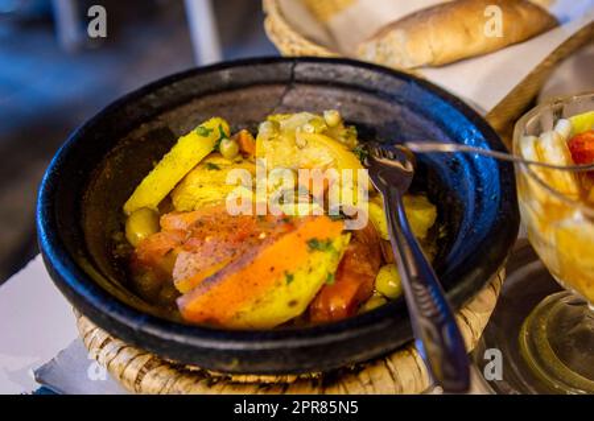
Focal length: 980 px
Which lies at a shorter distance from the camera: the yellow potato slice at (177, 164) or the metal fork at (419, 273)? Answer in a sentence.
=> That would be the metal fork.
